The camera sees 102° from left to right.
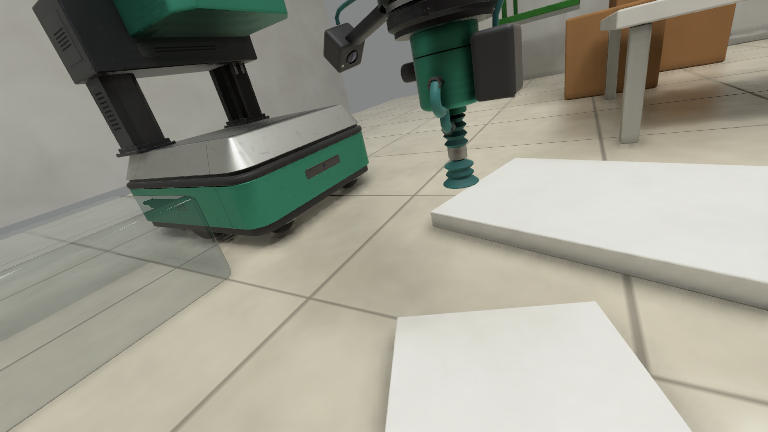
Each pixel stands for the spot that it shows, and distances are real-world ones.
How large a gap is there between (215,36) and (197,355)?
36.19 inches

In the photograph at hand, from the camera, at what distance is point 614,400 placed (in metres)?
0.243

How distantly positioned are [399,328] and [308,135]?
583mm

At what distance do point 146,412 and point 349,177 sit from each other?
0.684m

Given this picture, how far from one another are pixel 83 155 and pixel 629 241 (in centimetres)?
273.9

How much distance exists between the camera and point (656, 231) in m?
0.414

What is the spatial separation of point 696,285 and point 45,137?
9.209ft

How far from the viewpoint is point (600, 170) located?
0.629m

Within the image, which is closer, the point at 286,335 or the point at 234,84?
the point at 286,335

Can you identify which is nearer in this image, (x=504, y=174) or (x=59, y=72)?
(x=504, y=174)

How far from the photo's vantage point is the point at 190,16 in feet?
2.324

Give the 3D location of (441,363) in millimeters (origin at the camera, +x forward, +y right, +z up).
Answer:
(306, 56, -145)

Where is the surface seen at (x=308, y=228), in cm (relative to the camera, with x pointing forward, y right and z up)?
(76.9, -18.6, -3.1)

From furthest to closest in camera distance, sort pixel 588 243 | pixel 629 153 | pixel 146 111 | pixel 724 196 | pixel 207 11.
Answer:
1. pixel 146 111
2. pixel 629 153
3. pixel 207 11
4. pixel 724 196
5. pixel 588 243

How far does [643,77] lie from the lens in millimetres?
758

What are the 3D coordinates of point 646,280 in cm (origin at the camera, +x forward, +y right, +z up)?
(38.7, 32.6, -8.0)

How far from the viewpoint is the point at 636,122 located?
0.802 metres

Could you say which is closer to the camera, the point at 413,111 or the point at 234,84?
the point at 234,84

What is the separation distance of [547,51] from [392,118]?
61.77 inches

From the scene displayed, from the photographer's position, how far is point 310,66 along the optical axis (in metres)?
3.600

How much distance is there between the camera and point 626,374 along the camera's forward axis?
0.851ft

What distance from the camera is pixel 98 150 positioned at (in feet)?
6.645

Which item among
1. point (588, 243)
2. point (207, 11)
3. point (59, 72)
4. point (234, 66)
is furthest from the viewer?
point (59, 72)
